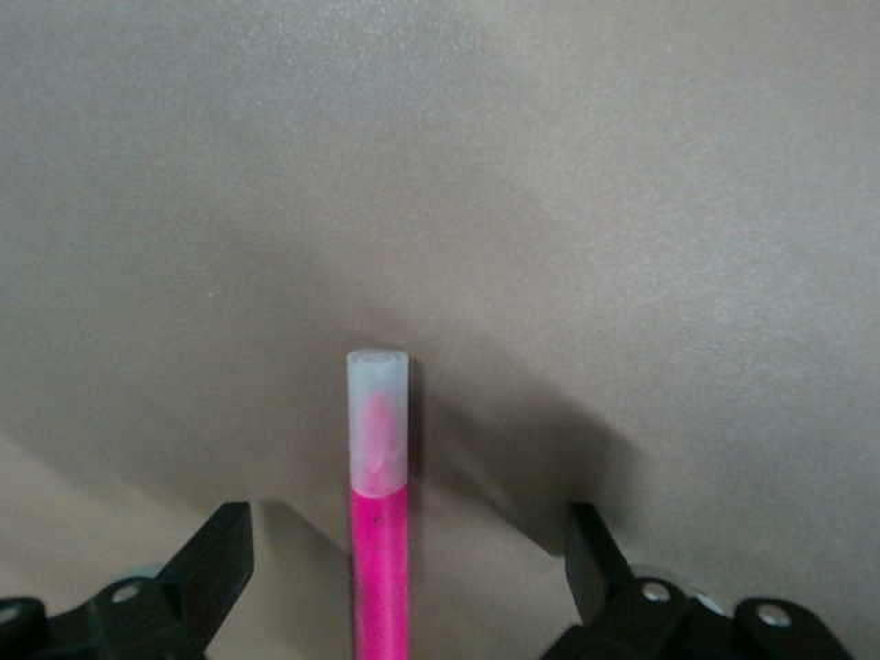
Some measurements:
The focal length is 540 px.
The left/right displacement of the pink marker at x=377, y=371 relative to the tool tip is 0.6 centimeters left.
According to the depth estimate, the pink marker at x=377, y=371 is 13.4 centimeters from the camera.
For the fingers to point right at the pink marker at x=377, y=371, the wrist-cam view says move up.
